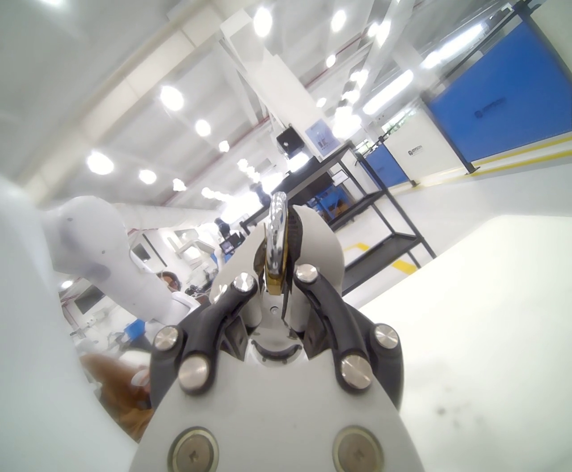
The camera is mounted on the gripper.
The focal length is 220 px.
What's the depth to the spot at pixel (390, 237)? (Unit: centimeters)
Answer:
143.2 centimeters
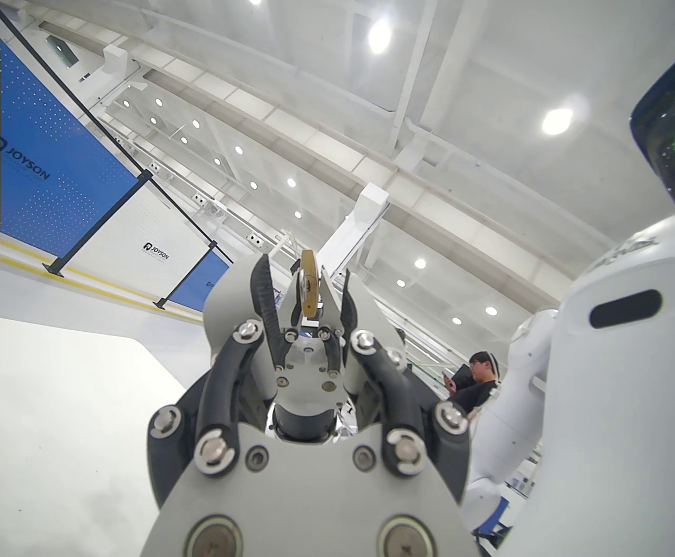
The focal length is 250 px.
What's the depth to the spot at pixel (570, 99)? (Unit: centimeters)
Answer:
287.2 centimeters
